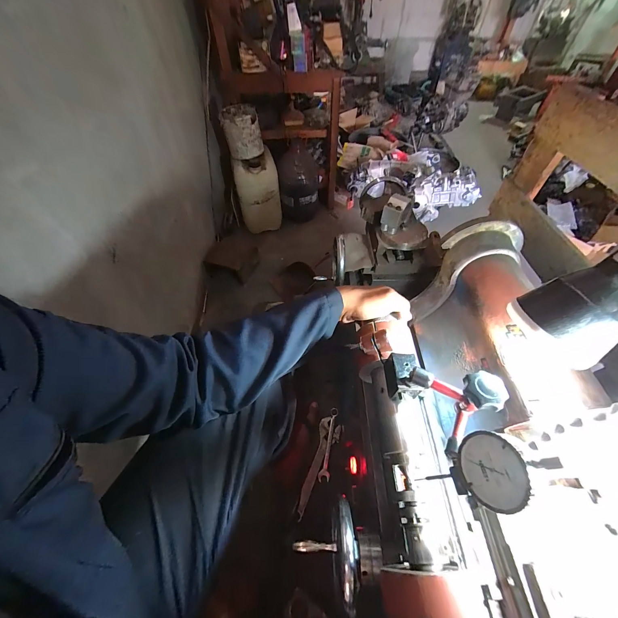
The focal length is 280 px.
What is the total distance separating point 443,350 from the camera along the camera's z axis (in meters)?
0.531

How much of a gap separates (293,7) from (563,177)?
6.316 feet

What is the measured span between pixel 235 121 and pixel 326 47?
22.90 inches

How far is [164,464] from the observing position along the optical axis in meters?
0.386

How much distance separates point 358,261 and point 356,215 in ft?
4.603

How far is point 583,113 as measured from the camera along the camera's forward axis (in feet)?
1.973

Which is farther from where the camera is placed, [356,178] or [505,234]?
[356,178]

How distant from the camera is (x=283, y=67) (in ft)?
4.453

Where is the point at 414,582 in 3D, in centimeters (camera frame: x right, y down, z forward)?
(8.8, 22.7, 23.0)

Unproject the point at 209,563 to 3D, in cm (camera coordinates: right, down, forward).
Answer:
(-13.1, 33.5, 36.3)

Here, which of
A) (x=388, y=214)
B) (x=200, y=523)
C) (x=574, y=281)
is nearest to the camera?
(x=574, y=281)

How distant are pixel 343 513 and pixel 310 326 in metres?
0.264

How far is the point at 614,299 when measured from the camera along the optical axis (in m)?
0.225

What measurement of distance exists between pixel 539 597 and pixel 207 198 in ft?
6.215

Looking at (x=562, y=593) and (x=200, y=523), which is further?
(x=200, y=523)

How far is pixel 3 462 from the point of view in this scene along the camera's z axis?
0.582 feet

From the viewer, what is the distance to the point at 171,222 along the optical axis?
1.536m

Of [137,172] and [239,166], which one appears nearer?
[137,172]

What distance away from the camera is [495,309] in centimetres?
40.0

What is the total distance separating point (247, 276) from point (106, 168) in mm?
728

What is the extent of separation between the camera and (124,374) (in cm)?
27.9

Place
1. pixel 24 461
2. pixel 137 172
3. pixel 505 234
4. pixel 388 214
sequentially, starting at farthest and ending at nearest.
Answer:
pixel 137 172
pixel 388 214
pixel 505 234
pixel 24 461

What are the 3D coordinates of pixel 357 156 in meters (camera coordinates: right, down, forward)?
(0.360, -1.137, 2.055)
